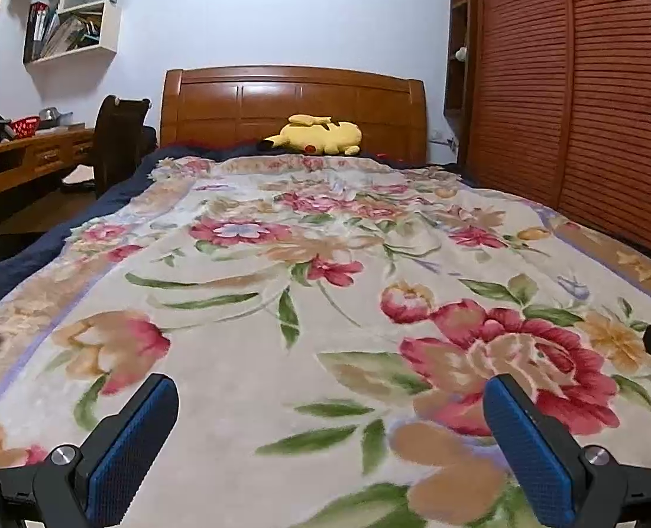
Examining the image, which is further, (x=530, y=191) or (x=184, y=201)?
(x=530, y=191)

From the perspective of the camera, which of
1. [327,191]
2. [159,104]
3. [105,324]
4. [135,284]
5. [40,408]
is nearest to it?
[40,408]

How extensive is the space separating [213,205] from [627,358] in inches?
34.20

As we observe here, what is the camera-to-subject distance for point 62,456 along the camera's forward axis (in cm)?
6.0

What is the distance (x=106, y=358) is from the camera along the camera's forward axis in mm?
308

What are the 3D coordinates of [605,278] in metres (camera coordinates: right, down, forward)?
(0.525, 0.022, 0.542)

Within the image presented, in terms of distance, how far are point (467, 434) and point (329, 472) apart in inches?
4.62

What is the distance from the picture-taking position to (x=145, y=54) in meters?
1.53

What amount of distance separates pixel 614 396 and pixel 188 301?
50.8 cm

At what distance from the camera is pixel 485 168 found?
1.47 m

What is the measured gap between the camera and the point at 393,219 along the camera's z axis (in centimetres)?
83.1

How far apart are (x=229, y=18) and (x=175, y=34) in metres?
0.29

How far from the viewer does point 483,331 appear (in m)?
0.41

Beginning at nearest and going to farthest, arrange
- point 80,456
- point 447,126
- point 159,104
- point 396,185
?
point 80,456 < point 396,185 < point 159,104 < point 447,126

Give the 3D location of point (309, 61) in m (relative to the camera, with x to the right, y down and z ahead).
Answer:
(-0.085, -1.055, 1.696)

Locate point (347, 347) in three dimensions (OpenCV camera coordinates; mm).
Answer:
(22, 86, 371)

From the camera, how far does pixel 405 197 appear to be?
1078mm

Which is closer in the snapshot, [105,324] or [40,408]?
[40,408]

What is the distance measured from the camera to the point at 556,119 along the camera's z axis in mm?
991

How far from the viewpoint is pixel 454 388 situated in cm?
31.4

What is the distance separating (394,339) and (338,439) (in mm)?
158

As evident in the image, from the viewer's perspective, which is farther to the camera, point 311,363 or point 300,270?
point 300,270

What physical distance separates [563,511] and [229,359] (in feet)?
1.04
